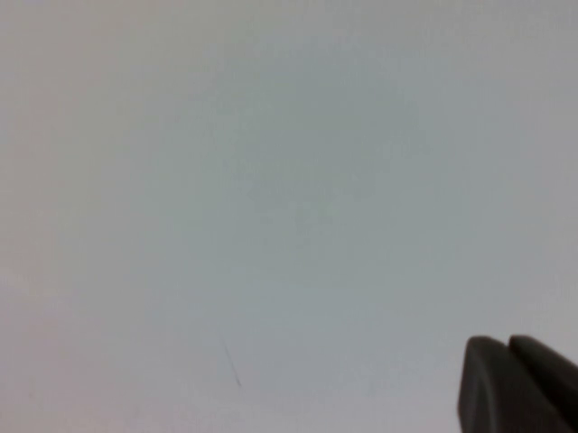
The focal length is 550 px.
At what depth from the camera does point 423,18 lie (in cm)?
49.5

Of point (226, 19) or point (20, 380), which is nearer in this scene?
point (226, 19)

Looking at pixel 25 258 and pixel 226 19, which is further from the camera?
pixel 25 258

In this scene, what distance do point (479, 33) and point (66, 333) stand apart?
0.538 meters

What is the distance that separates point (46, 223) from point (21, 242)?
39 mm

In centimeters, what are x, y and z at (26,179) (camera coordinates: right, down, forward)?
(-28.5, -5.4, 60.6)

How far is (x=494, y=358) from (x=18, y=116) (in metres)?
0.605

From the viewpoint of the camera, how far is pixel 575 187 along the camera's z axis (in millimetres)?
510

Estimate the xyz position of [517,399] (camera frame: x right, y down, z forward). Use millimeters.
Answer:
(37, 27, 89)

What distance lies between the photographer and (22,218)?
2.021ft

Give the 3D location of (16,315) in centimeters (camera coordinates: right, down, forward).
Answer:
(-31.4, 10.1, 64.2)

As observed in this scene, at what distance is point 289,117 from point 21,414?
1.587ft

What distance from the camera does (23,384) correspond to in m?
0.660

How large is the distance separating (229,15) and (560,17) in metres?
0.297

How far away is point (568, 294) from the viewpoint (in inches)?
20.92

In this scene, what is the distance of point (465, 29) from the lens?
1.622 feet

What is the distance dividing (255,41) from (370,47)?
0.111 meters

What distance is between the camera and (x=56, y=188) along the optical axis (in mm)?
603

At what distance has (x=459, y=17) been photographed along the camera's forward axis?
49.3cm

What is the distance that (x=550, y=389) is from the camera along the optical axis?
9.6 cm
